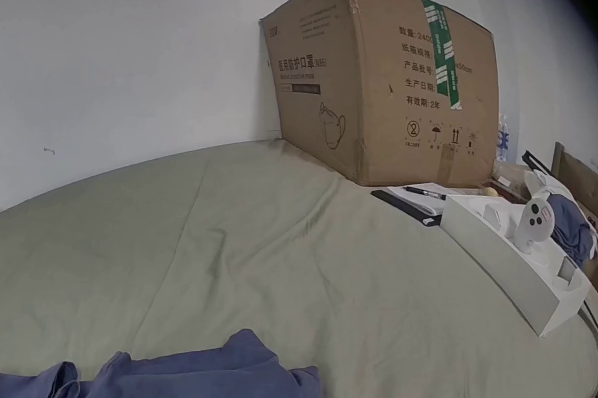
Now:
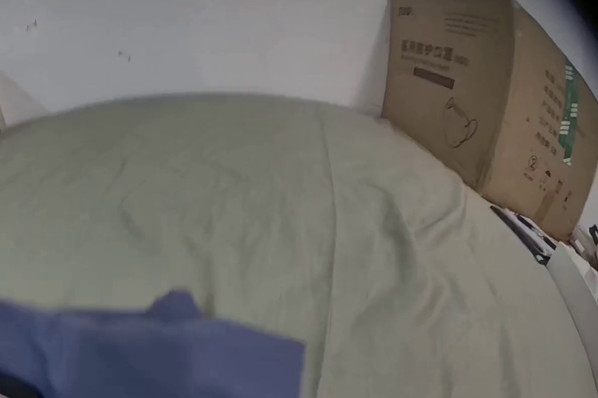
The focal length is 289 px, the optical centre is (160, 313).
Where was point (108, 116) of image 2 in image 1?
[41, 212]
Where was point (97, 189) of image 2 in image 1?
[21, 290]
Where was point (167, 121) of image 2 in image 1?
[80, 212]
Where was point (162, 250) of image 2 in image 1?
[48, 330]
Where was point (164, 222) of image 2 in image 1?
[53, 310]
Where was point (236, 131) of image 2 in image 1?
[125, 210]
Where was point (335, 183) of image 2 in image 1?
[182, 240]
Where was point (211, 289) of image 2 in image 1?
[68, 349]
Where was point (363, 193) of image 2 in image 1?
[205, 240]
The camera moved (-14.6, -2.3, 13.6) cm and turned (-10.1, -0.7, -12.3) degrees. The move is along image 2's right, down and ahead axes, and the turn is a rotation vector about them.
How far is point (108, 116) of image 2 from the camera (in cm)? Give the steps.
In image 1: (41, 212)
Lens distortion: too large to triangulate
Estimated depth: about 65.0 cm
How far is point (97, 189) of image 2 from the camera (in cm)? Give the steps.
In image 1: (21, 290)
Lens distortion: too large to triangulate
Estimated depth: about 33.6 cm
